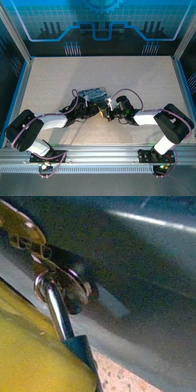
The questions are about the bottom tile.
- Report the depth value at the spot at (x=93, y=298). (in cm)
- Its depth is about 10.2 cm.
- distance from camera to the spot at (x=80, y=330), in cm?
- 14.3 cm or so.
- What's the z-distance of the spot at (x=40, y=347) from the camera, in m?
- I'd estimate 0.070 m.
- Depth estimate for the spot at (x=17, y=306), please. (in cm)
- 9.2 cm, roughly.
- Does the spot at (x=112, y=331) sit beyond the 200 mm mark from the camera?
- No
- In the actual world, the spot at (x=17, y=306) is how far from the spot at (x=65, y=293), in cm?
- approx 1.4 cm
